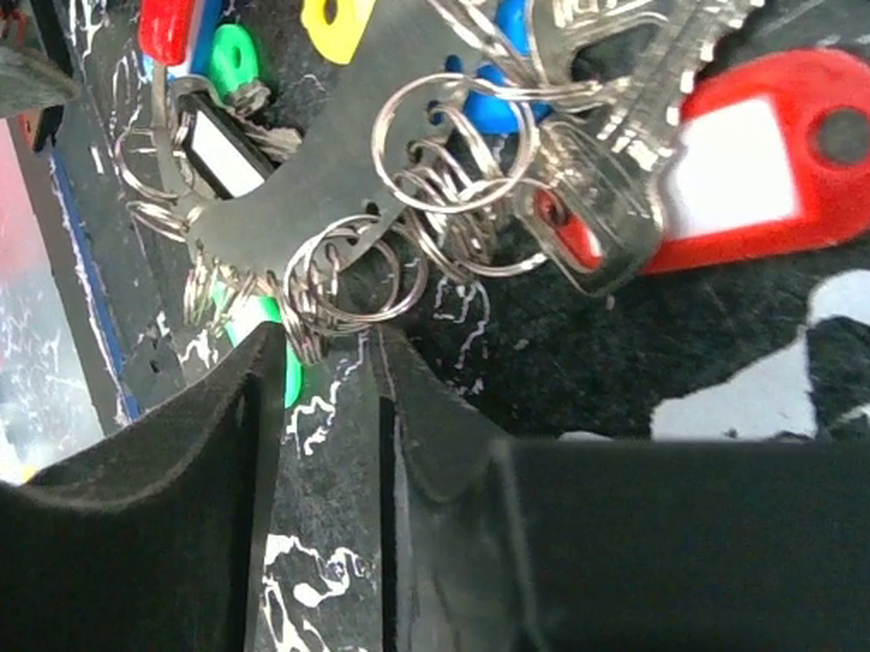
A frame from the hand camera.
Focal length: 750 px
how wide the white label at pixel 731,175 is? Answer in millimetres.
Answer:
15 mm
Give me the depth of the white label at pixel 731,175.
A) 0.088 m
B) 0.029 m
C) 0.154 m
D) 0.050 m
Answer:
A)
